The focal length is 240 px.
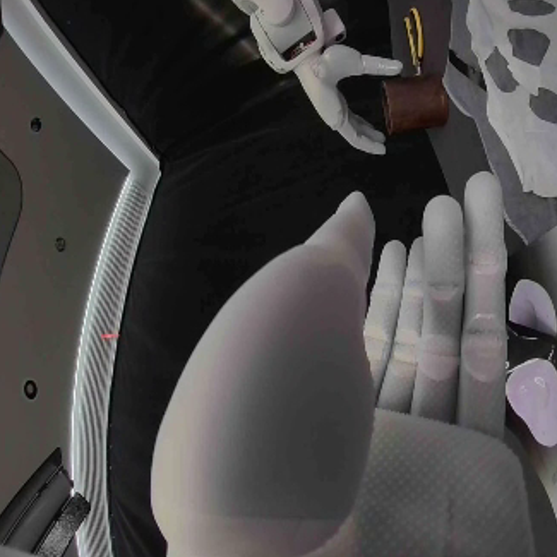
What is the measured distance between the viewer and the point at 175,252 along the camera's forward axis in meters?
1.18

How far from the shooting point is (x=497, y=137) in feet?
0.58

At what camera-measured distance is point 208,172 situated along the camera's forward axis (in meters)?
1.25

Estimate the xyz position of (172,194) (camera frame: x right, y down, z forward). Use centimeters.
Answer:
(-67.1, -41.7, 136.7)

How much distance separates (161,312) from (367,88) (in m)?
1.35

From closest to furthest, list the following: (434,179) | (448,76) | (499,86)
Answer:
(499,86) < (448,76) < (434,179)

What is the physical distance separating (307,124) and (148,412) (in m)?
1.36

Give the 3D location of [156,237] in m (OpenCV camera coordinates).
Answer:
(-0.736, -0.201, 1.316)

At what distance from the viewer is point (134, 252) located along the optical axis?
140.7cm

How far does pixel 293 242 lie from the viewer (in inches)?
33.67

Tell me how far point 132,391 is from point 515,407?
1.48 m

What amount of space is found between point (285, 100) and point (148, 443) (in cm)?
157.3

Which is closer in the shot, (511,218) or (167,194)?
(511,218)

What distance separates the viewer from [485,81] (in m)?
0.16

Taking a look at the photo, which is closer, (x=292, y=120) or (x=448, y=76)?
(x=448, y=76)

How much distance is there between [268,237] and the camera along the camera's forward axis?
3.062 feet

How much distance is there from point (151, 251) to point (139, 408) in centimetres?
70.6

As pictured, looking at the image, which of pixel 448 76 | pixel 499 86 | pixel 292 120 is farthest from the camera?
pixel 292 120

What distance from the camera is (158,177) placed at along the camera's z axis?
1.53 metres

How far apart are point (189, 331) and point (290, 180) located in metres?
0.68

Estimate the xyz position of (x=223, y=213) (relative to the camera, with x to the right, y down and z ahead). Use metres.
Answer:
(-0.264, -0.246, 1.090)

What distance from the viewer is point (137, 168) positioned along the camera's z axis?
56.21 inches
